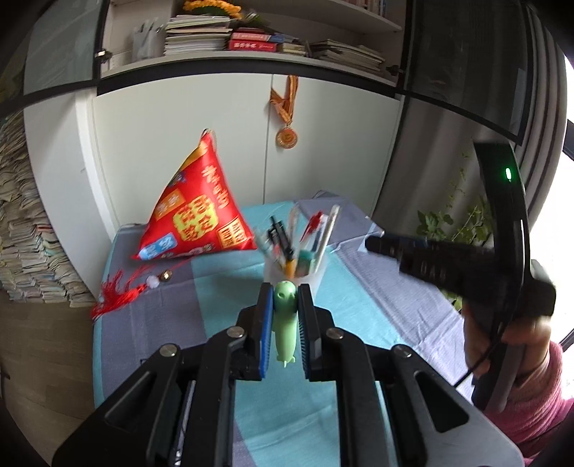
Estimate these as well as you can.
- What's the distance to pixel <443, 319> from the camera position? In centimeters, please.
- 29.3 centimeters
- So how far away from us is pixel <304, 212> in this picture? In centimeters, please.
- 50.4 centimeters
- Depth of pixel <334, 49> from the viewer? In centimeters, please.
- 58.8 centimeters
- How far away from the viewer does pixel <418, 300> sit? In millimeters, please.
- 328 millimeters
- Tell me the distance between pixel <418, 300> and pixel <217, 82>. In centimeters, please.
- 68.0 centimeters
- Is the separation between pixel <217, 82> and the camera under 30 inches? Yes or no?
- yes
